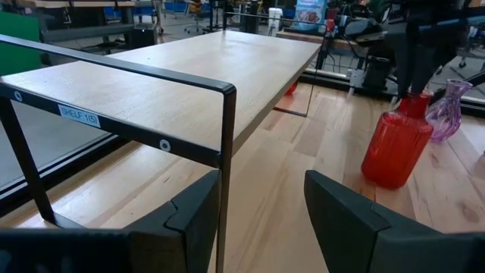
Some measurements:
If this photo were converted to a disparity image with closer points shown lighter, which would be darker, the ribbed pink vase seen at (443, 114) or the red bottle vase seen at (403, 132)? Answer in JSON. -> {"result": "the ribbed pink vase"}
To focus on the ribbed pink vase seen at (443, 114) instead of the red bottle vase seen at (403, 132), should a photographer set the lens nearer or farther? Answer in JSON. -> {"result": "farther"}
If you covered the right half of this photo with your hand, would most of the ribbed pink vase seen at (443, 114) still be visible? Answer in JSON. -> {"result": "no"}
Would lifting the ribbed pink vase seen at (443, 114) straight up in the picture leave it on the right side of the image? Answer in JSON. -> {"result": "yes"}
